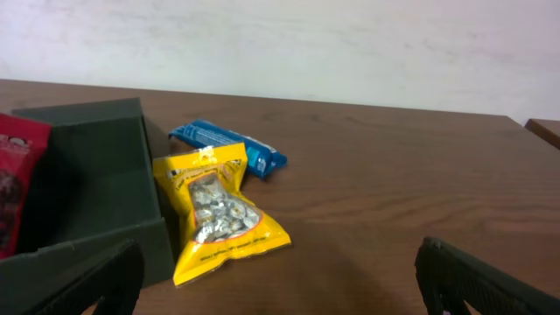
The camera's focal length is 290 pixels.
Which half of the photo could be discarded by mistake without losing the part of the red bag at column 24, row 134, left or right?
=> right
From the camera's perspective, if the gripper moves sideways to knock the dark blue snack packet at column 201, row 134 aside, is the gripper side closest to the dark blue snack packet at column 201, row 134 its left or right?
=> left
